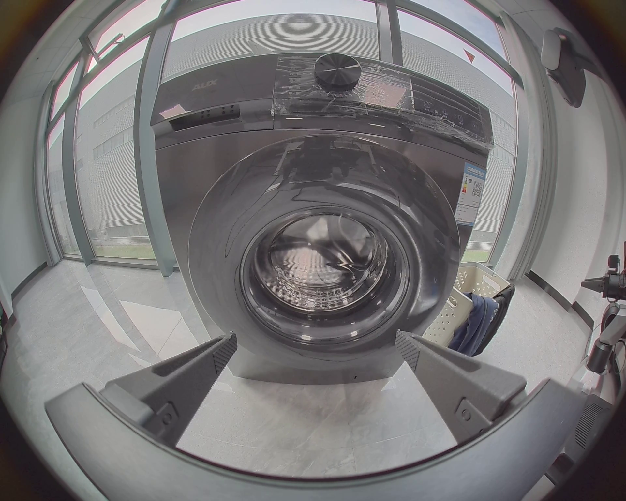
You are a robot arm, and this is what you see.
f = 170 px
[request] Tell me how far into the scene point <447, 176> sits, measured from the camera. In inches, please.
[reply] 8 in
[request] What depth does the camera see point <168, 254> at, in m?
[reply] 1.02 m
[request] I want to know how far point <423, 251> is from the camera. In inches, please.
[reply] 9 in
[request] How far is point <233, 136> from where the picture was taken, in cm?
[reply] 19 cm
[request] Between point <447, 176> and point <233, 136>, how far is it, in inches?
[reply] 13 in
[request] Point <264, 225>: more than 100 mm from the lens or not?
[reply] Yes
